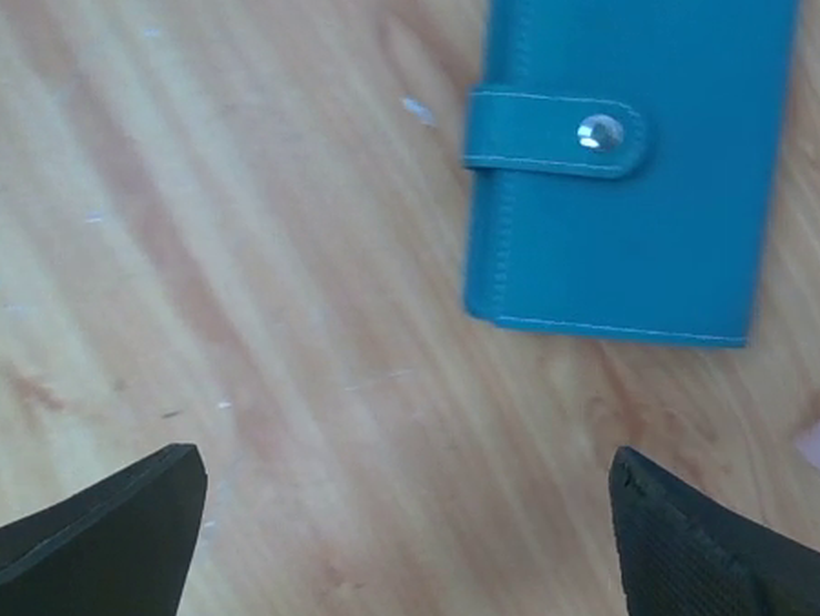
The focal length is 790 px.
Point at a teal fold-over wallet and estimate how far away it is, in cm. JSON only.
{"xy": [625, 104], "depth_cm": 19.5}
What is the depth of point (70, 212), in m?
0.237
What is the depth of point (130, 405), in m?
0.246
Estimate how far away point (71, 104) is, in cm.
23.1
